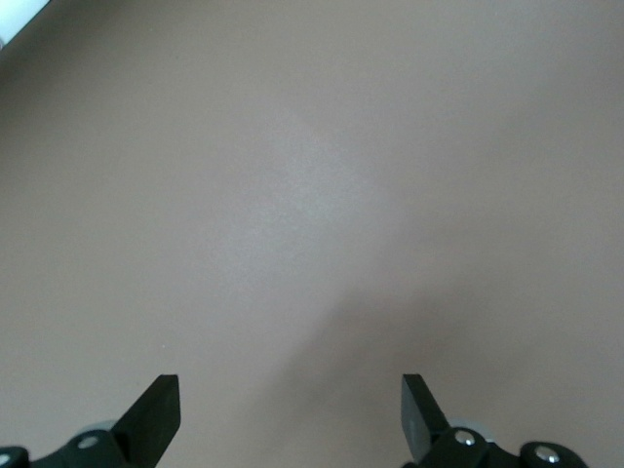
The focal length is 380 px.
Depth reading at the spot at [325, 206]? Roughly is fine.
Relative to the camera, the spot at [325, 206] sits at a depth of 37 centimeters.

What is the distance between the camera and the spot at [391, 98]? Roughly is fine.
The spot at [391, 98] is at a depth of 37 centimeters.

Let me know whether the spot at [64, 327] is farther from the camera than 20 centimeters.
yes

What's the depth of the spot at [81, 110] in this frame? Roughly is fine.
The depth of the spot at [81, 110] is 38 centimeters.

